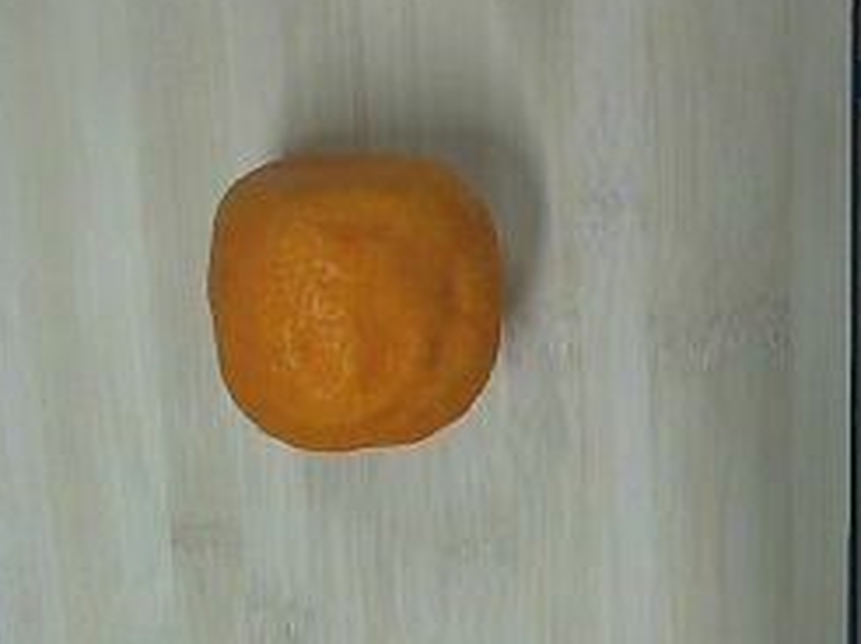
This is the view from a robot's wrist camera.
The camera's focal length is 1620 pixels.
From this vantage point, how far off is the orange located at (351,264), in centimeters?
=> It's about 37.0 cm away.
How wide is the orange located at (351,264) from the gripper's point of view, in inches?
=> Just about 2.6 in.
